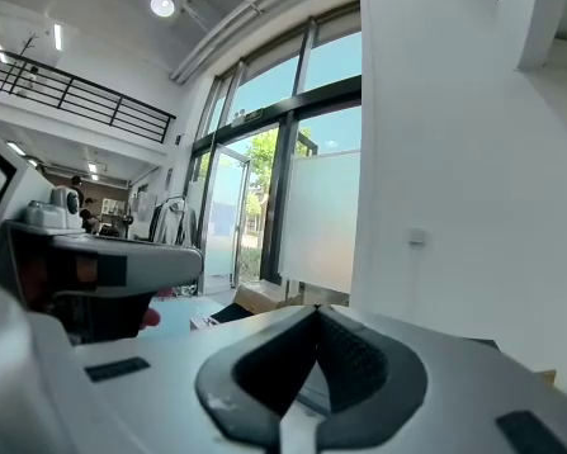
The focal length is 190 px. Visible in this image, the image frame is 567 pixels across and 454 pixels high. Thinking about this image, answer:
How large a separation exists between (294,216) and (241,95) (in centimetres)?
257.2

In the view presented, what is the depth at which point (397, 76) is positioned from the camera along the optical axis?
3.220 feet

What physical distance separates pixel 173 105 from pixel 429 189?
5575 mm

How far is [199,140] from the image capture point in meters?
3.41

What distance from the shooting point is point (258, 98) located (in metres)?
2.60

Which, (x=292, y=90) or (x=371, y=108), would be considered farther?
(x=292, y=90)

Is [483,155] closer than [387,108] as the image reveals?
Yes

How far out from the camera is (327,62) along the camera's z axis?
181.4 cm

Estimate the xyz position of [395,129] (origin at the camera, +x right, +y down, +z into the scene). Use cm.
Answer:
(70.1, -62.8, 100.1)

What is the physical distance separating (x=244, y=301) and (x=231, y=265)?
194.0 centimetres

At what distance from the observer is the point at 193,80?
3.88m

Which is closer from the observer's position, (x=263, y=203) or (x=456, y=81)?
(x=456, y=81)

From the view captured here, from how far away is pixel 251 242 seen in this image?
3.17 metres

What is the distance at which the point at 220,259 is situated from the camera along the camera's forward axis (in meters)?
3.21

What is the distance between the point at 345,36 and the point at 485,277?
9.683 feet

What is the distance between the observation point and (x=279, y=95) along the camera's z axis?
227.2 cm

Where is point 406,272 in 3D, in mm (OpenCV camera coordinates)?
(684, 269, 930)

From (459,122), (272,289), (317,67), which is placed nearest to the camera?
(459,122)

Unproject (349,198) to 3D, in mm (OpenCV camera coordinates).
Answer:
(537, -234, 1487)

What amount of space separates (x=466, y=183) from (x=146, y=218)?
4.92 m

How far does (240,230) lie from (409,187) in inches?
112.60

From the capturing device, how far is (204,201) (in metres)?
2.96

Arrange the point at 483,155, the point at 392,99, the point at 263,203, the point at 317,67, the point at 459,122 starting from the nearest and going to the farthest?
1. the point at 483,155
2. the point at 459,122
3. the point at 392,99
4. the point at 317,67
5. the point at 263,203
